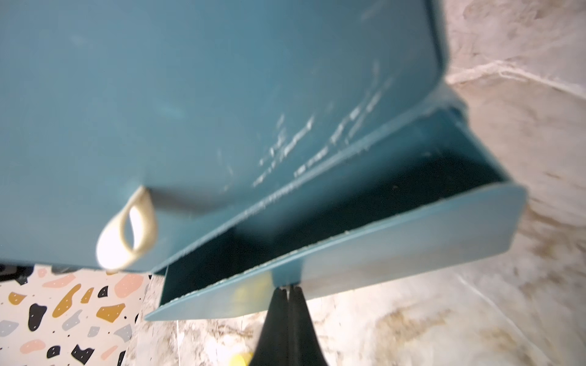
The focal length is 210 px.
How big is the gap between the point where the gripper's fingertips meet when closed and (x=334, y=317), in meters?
0.131

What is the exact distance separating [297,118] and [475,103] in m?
0.216

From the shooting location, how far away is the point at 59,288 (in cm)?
47.5

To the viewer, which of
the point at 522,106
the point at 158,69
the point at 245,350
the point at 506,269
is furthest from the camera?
the point at 245,350

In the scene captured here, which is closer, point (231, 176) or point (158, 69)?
point (158, 69)

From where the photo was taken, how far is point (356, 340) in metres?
0.178

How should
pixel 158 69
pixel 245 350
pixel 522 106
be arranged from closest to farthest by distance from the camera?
pixel 158 69
pixel 522 106
pixel 245 350

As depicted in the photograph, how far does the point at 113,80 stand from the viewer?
40 mm

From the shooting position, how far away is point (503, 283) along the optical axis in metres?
0.134

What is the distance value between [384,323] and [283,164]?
17.5cm

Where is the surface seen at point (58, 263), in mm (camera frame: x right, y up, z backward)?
(-126, -42, -112)

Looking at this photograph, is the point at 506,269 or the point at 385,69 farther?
the point at 506,269

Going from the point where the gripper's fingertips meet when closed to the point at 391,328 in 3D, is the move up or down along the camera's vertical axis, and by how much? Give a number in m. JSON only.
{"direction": "down", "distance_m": 0.059}

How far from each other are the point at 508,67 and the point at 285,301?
0.819 ft

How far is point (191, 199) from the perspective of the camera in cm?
7.4

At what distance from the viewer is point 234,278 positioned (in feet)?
0.292

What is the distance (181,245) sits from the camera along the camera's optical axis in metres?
0.107

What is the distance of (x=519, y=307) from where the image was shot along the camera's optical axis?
126 millimetres

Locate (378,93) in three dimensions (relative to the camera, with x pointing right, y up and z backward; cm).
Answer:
(2.0, 1.8, -4.6)

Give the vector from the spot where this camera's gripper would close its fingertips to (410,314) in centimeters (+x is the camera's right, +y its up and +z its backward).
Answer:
(9.5, -4.6, -6.5)

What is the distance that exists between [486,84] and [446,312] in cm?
18.2

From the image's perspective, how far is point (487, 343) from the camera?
130mm

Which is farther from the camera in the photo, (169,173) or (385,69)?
(169,173)

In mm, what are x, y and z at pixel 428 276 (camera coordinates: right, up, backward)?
(109, -69, -160)

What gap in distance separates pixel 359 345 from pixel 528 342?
10.6 cm

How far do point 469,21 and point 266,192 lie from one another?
28.6cm

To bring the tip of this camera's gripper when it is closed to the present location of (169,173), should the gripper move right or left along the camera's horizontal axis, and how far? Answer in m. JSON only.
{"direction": "left", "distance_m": 0.037}
